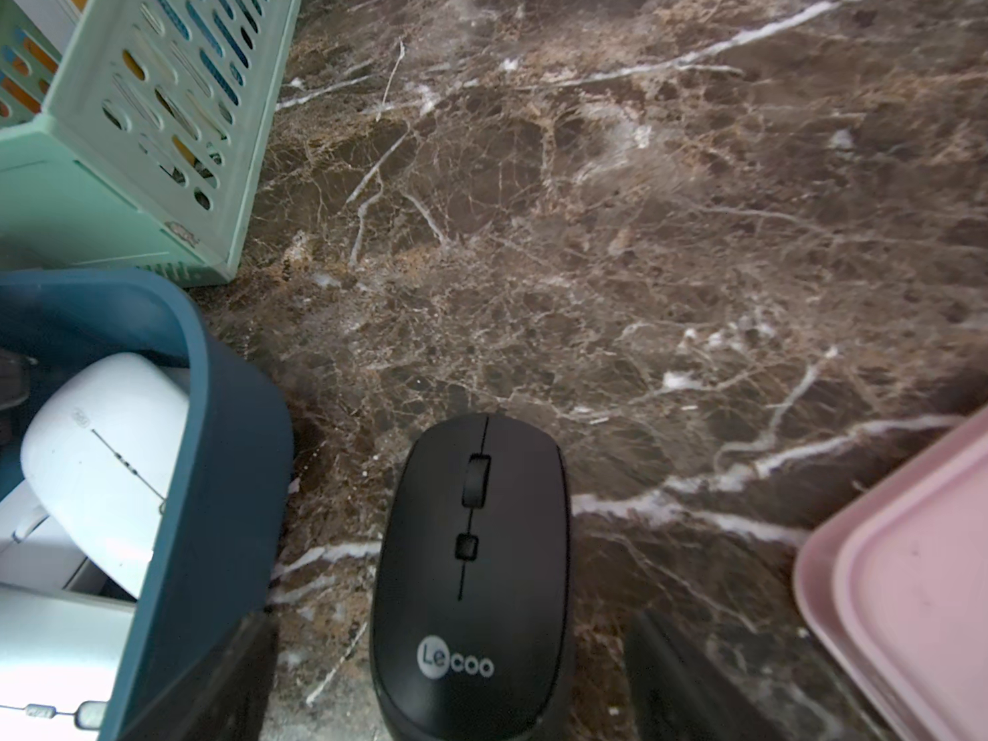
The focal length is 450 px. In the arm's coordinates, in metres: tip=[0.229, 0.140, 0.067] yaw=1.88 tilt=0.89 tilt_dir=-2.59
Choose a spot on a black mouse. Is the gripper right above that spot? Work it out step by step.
Black mouse: at (472, 628)
Where the gripper would land: (474, 629)
Gap right in the image ≈ 0.000 m
Gap up in the image ≈ 0.000 m
Image right, in the arm's axes = (cos(yaw), sin(yaw)) = (cos(1.88), sin(1.88)) = (-0.304, 0.953)
Image up, in the arm's axes = (-sin(yaw), cos(yaw)) = (-0.953, -0.304)
Move = gap right · image right + gap up · image up = 0.000 · (-0.304, 0.953) + 0.000 · (-0.953, -0.304) = (0.000, 0.000) m
Goal = tip + move = (0.229, 0.140) + (0.000, 0.000) = (0.229, 0.140) m
Distance to move = √(0.000² + 0.000²) = 0.000 m
Lined up (within 0.02 m)? 0.000 < 0.02, so yes
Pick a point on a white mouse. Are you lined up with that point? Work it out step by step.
White mouse: at (102, 439)
Where the gripper would land: (474, 629)
Gap right in the image ≈ -0.129 m
Gap up in the image ≈ 0.053 m
Image right, in the arm's axes = (cos(yaw), sin(yaw)) = (cos(1.88), sin(1.88)) = (-0.304, 0.953)
Image up, in the arm's axes = (-sin(yaw), cos(yaw)) = (-0.953, -0.304)
Move = gap right · image right + gap up · image up = -0.129 · (-0.304, 0.953) + 0.053 · (-0.953, -0.304) = (-0.011, -0.139) m
Goal = tip + move = (0.229, 0.140) + (-0.011, -0.139) = (0.218, 0.001) m
Distance to move = √((-0.011)² + (-0.139)²) = 0.139 m
Lined up (within 0.02 m)? 0.139 ≥ 0.02, so no
